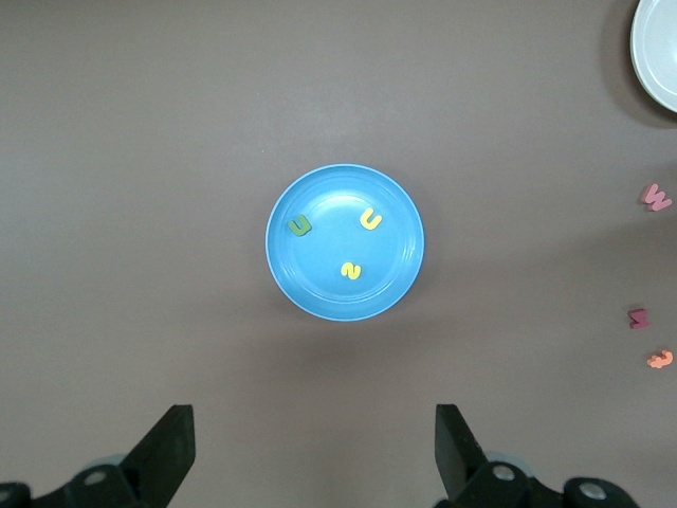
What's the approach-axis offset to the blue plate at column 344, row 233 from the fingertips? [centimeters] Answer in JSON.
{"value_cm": 37.0}

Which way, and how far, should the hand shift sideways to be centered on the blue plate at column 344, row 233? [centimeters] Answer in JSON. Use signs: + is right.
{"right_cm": 1.3}

